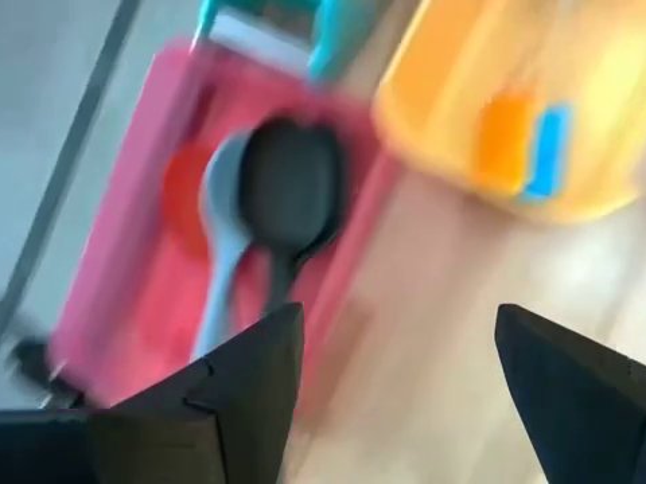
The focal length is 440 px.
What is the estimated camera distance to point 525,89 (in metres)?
0.279

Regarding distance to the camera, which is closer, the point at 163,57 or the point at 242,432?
the point at 242,432

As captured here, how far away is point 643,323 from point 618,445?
253 millimetres

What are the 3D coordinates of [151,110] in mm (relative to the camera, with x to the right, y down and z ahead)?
(-123, -94, 325)

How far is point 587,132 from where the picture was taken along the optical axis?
0.265m

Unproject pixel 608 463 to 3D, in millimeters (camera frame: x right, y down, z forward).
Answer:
(44, 34, 62)

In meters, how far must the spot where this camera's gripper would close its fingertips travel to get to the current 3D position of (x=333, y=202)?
0.198

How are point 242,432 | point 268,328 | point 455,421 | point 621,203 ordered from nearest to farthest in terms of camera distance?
point 242,432 → point 268,328 → point 621,203 → point 455,421

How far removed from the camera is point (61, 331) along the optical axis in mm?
348

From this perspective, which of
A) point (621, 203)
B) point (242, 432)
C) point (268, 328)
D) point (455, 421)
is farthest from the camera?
point (455, 421)

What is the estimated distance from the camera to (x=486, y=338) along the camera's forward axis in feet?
0.954

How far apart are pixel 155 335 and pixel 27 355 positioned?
111 mm

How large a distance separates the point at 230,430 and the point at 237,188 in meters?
0.257

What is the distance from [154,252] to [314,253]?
159 millimetres

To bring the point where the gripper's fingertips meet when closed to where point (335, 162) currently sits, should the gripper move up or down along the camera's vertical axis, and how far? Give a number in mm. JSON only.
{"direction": "up", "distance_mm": 76}

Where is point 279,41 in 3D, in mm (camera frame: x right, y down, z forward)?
(-28, -132, 289)

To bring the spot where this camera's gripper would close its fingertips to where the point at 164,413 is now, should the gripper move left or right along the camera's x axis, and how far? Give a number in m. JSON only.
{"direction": "left", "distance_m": 0.041}

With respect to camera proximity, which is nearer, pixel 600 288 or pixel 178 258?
pixel 600 288

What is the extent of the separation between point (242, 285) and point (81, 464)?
0.273m

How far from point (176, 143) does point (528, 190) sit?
0.263 m

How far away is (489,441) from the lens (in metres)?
0.289

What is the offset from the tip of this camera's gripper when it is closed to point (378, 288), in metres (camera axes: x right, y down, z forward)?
(0.022, 0.014, 0.211)

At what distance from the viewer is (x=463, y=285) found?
297 mm

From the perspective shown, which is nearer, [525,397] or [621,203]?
[525,397]

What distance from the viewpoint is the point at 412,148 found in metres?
0.259

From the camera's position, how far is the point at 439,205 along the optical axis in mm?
304

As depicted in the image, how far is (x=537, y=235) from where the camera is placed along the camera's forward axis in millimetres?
280
